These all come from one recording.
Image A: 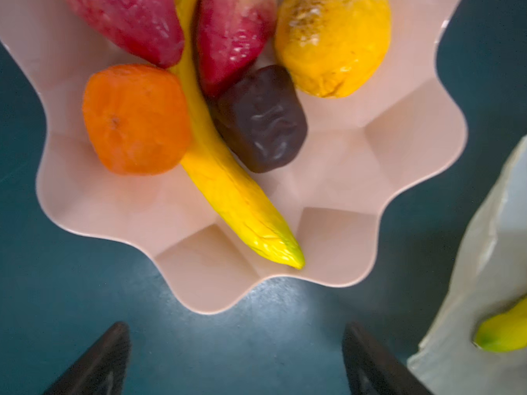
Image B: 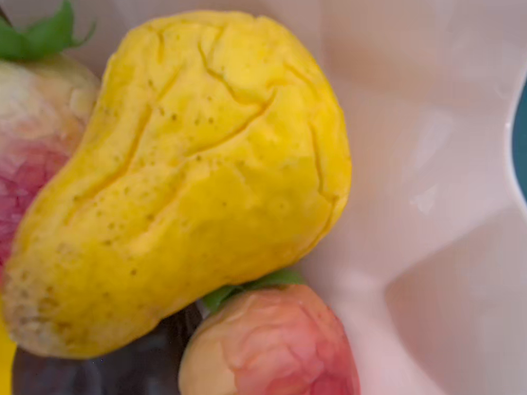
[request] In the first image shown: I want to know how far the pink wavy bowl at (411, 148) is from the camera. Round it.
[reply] 0.17m
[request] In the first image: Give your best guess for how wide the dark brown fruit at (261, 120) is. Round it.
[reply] 0.05m
